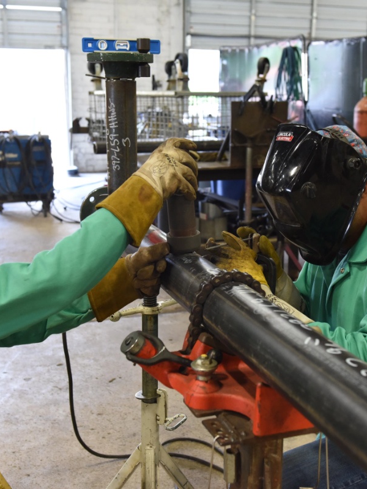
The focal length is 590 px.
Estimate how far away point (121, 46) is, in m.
1.375
